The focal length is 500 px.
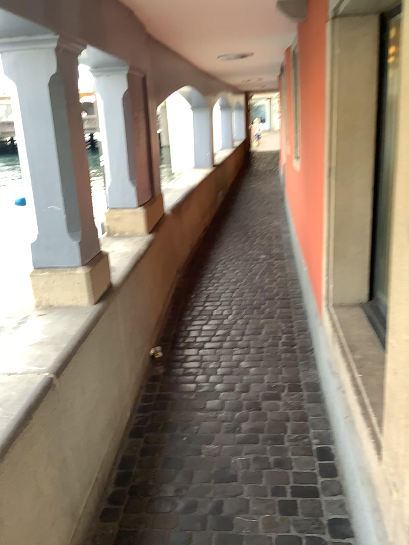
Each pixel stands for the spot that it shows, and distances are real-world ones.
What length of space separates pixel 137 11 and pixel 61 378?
7.96 ft

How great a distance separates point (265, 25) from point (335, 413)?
9.57ft

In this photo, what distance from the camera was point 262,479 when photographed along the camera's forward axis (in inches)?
83.8

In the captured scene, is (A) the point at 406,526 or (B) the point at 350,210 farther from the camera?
(B) the point at 350,210

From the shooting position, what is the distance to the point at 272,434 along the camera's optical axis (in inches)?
94.9

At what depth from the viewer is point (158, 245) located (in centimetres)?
374

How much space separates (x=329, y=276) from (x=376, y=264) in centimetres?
25

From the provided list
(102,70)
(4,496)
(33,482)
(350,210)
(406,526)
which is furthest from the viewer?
(102,70)

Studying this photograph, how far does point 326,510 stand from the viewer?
6.37 ft

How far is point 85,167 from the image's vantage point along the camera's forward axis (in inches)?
90.3

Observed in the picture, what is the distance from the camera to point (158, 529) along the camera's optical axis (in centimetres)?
191

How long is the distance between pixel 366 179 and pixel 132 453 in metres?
1.70

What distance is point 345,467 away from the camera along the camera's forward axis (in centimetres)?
193

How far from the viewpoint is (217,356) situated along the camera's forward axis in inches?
127

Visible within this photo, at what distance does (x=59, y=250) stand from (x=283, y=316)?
202 cm

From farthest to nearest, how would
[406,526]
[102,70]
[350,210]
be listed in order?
1. [102,70]
2. [350,210]
3. [406,526]

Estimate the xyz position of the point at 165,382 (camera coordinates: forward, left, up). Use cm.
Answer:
(295, 23, -65)

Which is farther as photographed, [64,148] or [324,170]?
[324,170]

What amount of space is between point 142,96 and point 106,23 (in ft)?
3.18

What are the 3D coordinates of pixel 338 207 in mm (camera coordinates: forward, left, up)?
(2469, -657, 317)

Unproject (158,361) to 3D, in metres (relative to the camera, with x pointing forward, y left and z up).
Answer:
(3.22, 0.29, -0.57)

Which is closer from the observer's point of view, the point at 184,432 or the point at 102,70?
the point at 184,432

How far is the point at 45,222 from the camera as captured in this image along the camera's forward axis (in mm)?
2194
